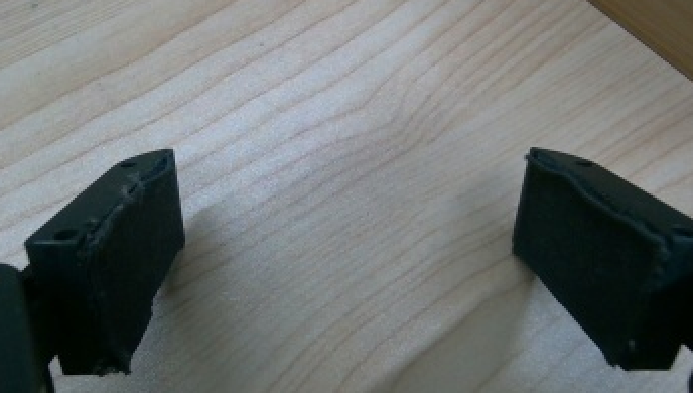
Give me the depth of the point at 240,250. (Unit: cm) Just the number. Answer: 9.8
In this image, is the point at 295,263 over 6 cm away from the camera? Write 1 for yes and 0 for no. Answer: 1
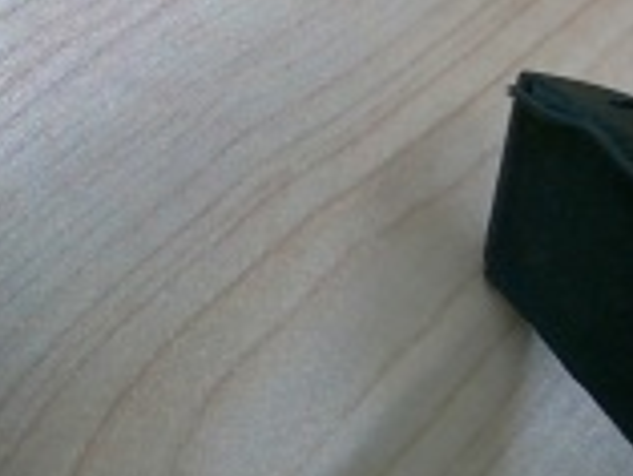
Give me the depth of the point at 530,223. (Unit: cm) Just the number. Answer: 9.0
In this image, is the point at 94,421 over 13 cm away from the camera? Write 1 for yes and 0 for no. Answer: 0
